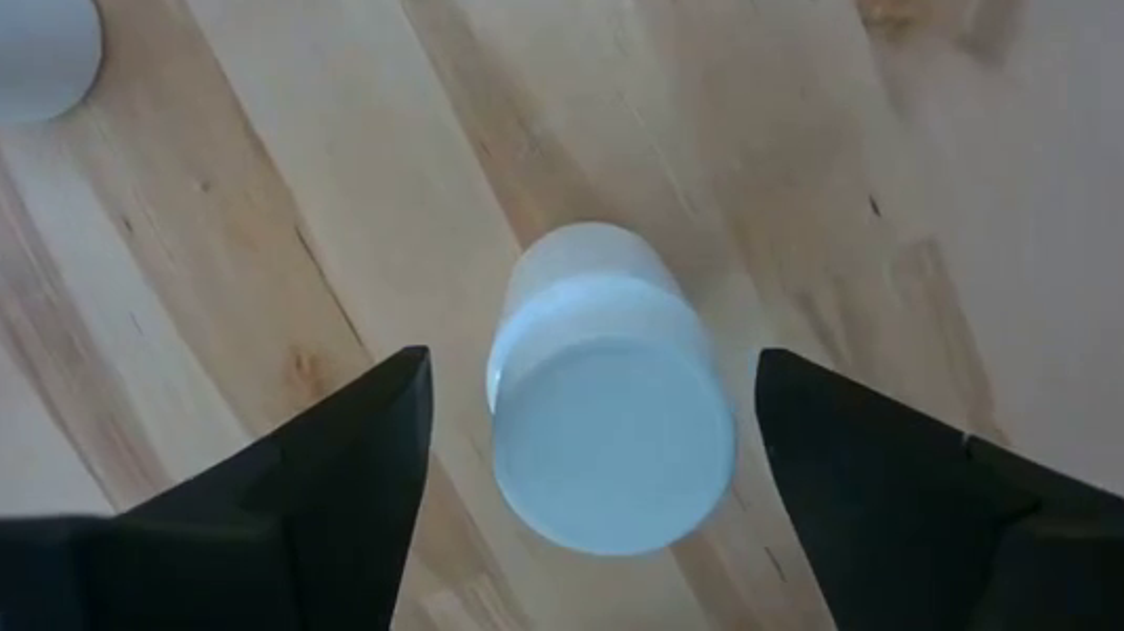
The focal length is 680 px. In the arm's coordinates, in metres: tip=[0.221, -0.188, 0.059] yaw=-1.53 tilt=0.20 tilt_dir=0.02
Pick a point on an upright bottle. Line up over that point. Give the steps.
Upright bottle: at (608, 425)
Spot straight below the gripper: (598, 378)
Offset right in the picture ≈ 0.001 m
Offset up in the picture ≈ -0.003 m
Picture right, in the arm's axes = (cos(yaw), sin(yaw)) = (cos(-1.53), sin(-1.53)) = (0.041, -0.999)
Picture up, in the arm's axes = (-sin(yaw), cos(yaw)) = (0.999, 0.041)
Move = offset right * picture right + offset up * picture up = 0.001 * (0.041, -0.999) + (-0.003) * (0.999, 0.041) = (-0.003, -0.001) m
Goal = tip + move = (0.221, -0.188) + (-0.003, -0.001) = (0.218, -0.189) m
Length of the move = sqrt((-0.003)^2 + (-0.001)^2) = 0.003 m
Already lined up (within 0.02 m)? 0.003 < 0.02, so yes
